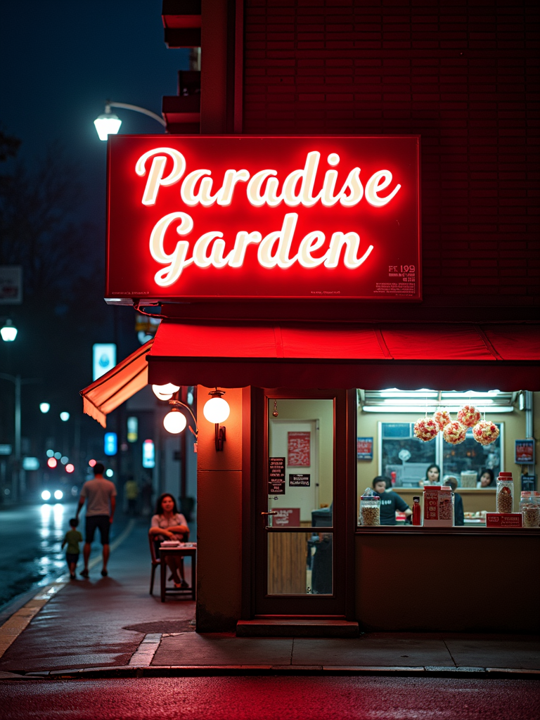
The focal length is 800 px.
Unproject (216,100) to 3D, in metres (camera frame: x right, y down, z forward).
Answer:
(-0.71, -3.42, 10.48)

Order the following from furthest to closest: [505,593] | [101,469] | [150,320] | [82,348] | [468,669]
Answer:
[82,348]
[150,320]
[101,469]
[505,593]
[468,669]

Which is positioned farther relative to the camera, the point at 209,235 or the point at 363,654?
the point at 209,235

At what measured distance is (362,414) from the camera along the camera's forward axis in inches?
444

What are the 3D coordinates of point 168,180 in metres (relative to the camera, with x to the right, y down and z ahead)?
(-1.28, -2.26, 10.04)

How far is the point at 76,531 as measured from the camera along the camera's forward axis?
50.5ft

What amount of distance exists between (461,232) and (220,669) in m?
6.09

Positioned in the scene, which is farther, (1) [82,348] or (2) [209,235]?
(1) [82,348]

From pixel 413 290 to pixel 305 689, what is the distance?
485 cm

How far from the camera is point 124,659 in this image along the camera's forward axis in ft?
27.1

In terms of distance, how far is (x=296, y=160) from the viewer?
10.0 meters

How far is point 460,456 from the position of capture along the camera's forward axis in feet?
39.3

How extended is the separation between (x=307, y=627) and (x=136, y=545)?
13.1 meters

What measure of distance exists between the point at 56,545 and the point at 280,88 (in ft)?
52.8

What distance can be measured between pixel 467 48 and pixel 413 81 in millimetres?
861

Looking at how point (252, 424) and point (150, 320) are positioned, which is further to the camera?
point (150, 320)

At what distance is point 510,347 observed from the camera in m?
9.23

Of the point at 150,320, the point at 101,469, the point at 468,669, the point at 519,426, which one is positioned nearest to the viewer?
the point at 468,669

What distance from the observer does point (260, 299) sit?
988 centimetres

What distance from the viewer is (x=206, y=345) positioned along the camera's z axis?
9.01 m

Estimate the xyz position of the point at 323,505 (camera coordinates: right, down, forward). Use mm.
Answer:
(659, 1780, 9773)

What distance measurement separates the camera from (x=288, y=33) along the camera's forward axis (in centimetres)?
1059

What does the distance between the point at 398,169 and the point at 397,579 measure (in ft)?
16.5
